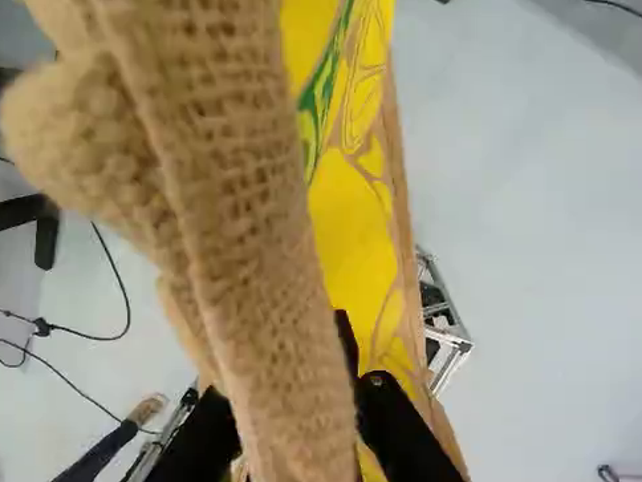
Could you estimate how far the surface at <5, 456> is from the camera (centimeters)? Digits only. 229
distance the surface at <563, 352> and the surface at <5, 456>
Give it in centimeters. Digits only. 386
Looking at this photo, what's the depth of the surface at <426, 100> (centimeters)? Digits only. 103
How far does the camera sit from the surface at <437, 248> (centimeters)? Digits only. 118
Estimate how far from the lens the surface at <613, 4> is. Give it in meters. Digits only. 0.88
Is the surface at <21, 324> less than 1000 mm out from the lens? No.
